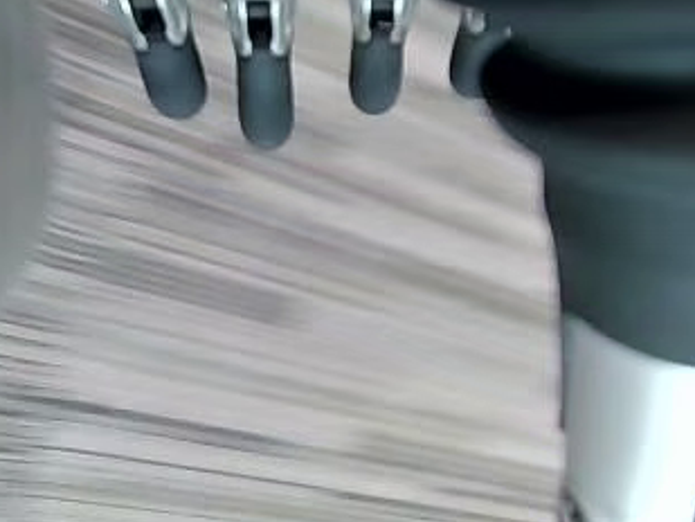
- Taking depth into account, what's the distance between the spot at pixel (669, 376) and the spot at pixel (432, 230) in cm?
- 58 cm
- What distance separates the spot at pixel (140, 455) from the camera in cm?
- 59 cm
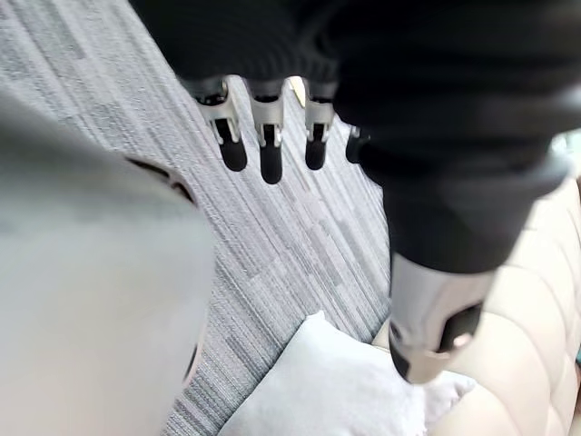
- Taking depth into account, what's the distance between the spot at pixel (272, 151) and the spot at pixel (91, 53) in cm?
- 57 cm
- What distance separates the spot at pixel (567, 411) from the camera in cm?
- 82 cm
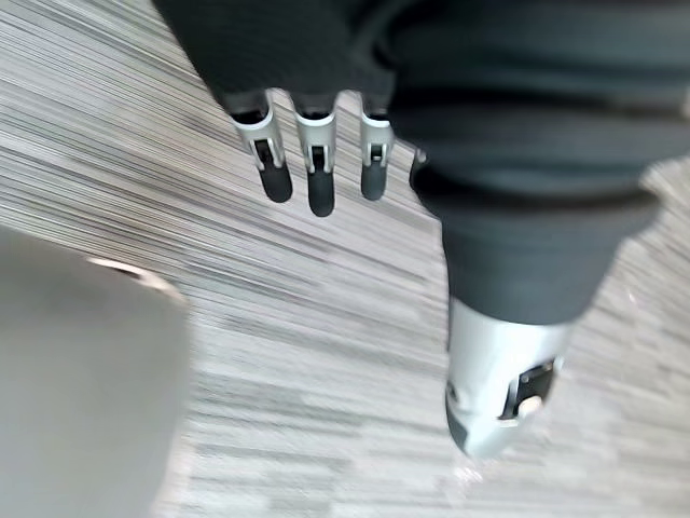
- Taking depth into account, what's the distance between the spot at pixel (560, 468) and the spot at pixel (357, 397) in cm?
- 66 cm
- What distance separates the spot at pixel (640, 390) from the camera in cm?
- 108 cm
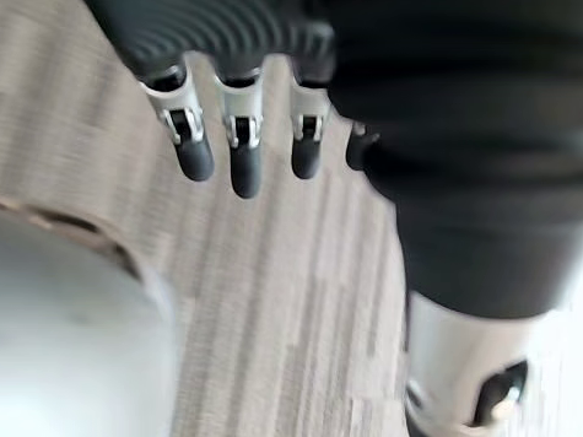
- Taking depth into account, what's the distance between the spot at pixel (469, 100) and the spot at pixel (7, 345) in cm?
- 10 cm
- What distance separates the spot at pixel (7, 345) from the camera in cm?
- 8 cm
